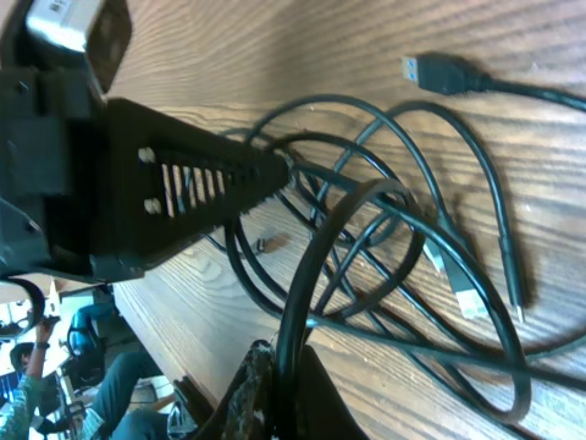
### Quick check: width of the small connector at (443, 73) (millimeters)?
16 millimeters

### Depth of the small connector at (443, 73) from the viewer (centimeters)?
17.2 centimeters

